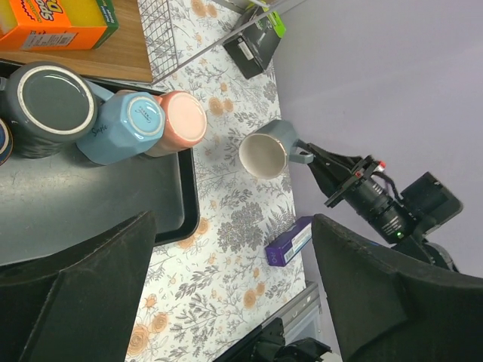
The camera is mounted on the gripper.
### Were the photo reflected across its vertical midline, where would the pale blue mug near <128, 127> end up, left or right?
Right.

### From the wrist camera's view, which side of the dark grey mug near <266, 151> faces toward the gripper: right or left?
Left.

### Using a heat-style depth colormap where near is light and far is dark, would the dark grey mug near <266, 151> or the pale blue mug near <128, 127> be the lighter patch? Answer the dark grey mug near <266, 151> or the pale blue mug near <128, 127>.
The pale blue mug.

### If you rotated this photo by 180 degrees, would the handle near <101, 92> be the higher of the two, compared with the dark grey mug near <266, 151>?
No.

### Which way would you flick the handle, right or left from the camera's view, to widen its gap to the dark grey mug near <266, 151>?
Left.

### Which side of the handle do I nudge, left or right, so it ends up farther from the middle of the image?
Right.

